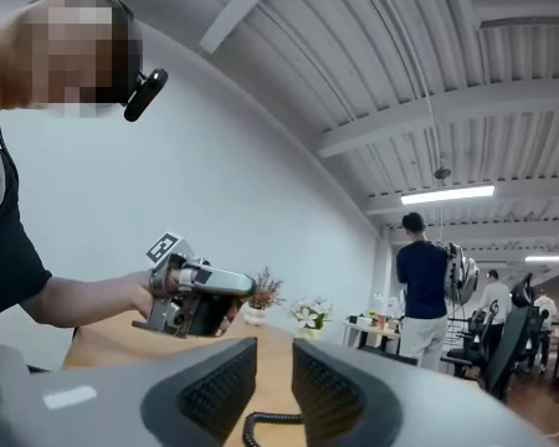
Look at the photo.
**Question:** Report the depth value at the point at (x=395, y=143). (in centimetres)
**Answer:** ~218cm

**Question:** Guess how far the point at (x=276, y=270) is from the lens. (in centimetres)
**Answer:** ~179cm

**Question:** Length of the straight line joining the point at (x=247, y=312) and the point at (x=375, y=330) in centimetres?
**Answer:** ~138cm

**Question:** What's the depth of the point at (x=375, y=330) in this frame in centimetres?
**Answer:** ~148cm

